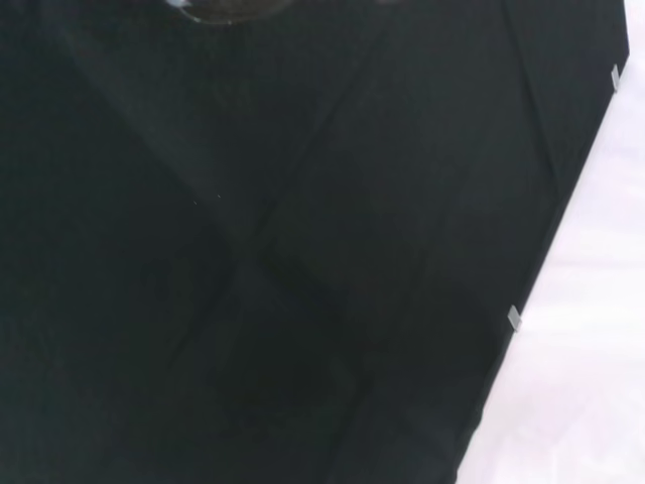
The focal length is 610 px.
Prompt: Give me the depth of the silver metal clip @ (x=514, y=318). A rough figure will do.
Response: Roughly 763 mm.

